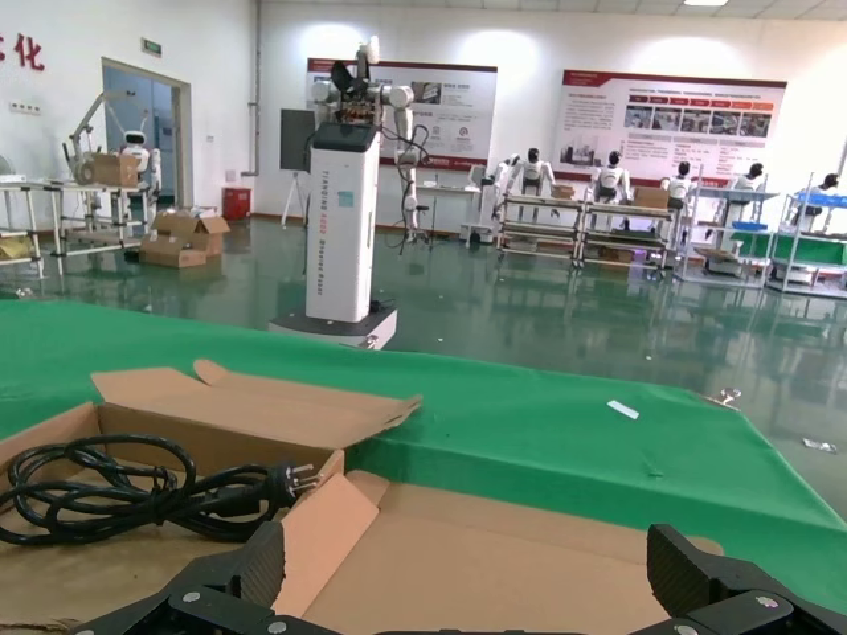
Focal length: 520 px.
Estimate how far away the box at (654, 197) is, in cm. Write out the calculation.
Real span ≈ 34.2 cm
Edge pixels: (635, 195), (667, 199)
Span in pixels = √((667 − 635)² + (199 − 195)²) = 32 px
Distance = focal length × real span ÷ span in pixels = 520 × 34.2 ÷ 32 = 555.8 cm
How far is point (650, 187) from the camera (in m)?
6.062
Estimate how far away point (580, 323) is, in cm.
390.4
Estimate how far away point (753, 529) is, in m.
0.445
